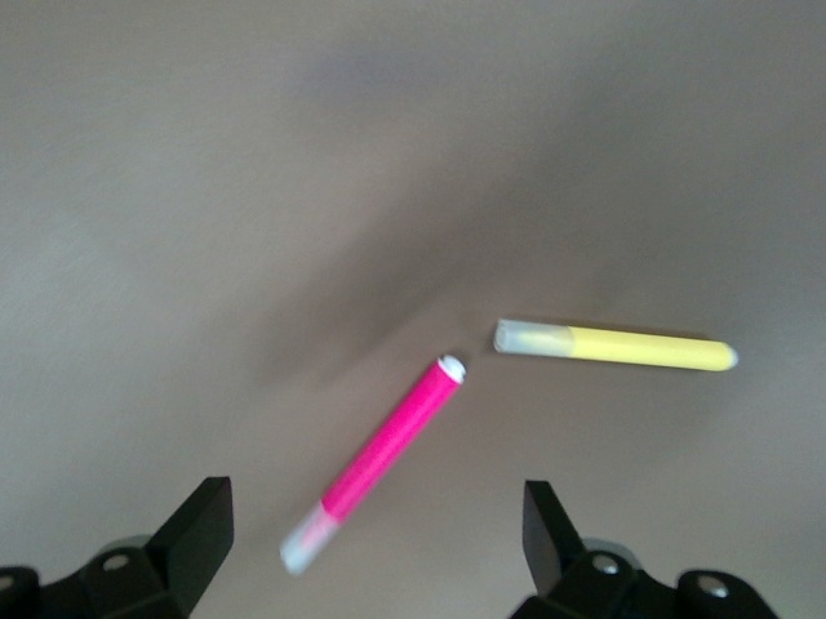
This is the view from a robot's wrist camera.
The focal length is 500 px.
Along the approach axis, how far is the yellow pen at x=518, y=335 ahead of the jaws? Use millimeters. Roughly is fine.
77 mm

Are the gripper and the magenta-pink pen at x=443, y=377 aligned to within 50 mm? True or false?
True

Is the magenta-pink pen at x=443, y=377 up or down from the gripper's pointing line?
Up

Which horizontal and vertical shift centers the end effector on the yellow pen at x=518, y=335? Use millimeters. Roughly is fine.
60 mm to the right and 39 mm up

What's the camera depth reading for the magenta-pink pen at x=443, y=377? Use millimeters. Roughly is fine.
233 mm

